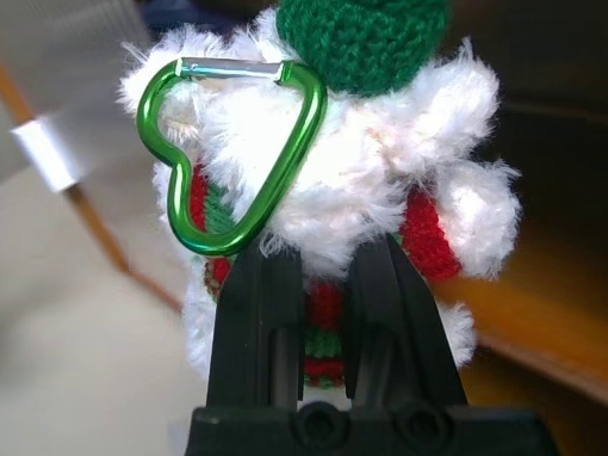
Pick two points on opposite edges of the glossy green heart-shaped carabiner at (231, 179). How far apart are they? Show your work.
True span ≈ 3.8 cm
Endpoints: (231, 61), (231, 253)
Span in the image = 253 - 61 = 192 px
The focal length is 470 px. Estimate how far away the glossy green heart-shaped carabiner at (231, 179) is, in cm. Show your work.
Distance = focal length · true span / span in the image = 470 · 3.8 / 192 = 9.3 cm
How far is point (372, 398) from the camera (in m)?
0.071
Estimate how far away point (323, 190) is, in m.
0.084
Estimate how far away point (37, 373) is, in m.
0.413
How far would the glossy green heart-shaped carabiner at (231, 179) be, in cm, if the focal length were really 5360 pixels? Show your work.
Distance = focal length · true span / span in the image = 5360 · 3.8 / 192 = 106.1 cm
